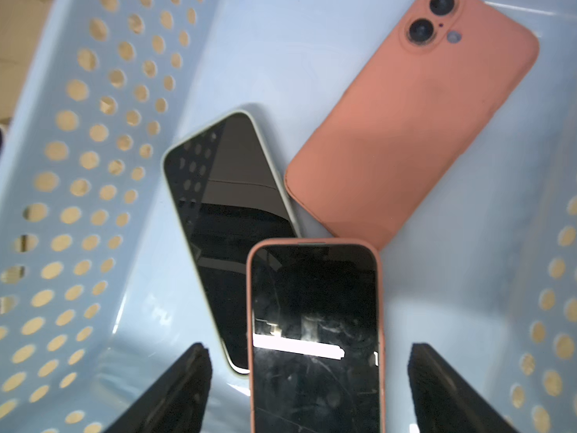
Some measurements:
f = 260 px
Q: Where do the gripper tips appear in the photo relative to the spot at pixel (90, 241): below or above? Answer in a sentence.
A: In the photo, the gripper tips are below the spot at pixel (90, 241).
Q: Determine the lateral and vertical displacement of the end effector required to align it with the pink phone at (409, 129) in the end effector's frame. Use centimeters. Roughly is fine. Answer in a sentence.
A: The alignment correction needed for the pink phone at (409, 129) in gripper coordinates is 6 centimeters to the right and 6 centimeters up.
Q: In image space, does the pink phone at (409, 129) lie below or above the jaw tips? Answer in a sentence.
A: The pink phone at (409, 129) appears above the jaw tips in the picture.
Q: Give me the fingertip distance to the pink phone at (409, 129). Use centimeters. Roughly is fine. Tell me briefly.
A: Roughly 13 centimeters.
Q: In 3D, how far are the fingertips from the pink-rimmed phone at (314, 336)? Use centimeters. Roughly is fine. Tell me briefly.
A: approx 5 centimeters
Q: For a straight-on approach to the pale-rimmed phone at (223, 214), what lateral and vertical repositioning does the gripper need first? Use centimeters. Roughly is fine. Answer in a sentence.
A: It needs 6 centimeters to the left and 1 centimeter up.
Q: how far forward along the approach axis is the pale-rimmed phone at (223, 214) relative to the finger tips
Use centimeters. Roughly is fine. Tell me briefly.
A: Estimated 9 centimeters.
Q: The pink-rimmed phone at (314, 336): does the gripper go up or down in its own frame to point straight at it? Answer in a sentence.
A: In the gripper's own frame, pointing straight at the pink-rimmed phone at (314, 336) requires the gripper to move down.
